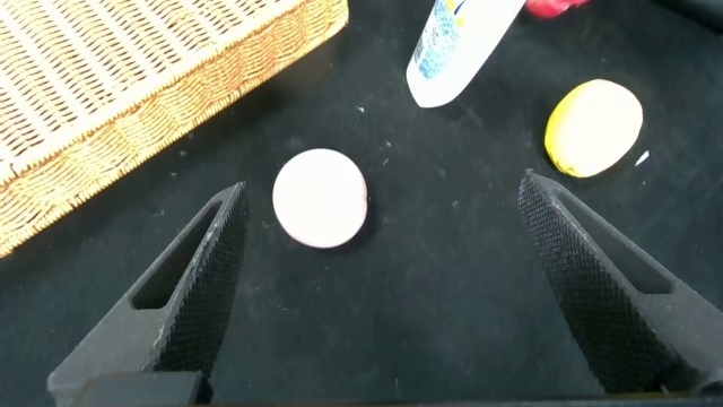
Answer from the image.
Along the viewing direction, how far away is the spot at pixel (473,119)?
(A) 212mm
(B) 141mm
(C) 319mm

C

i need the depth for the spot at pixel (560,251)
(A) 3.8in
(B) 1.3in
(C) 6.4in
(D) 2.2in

A

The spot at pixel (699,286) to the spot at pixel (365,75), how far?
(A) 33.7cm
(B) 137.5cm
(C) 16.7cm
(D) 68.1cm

A

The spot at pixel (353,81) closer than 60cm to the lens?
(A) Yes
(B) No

A

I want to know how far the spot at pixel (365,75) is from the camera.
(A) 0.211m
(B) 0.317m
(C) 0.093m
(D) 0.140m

B

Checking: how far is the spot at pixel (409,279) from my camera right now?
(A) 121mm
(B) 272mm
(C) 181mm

B

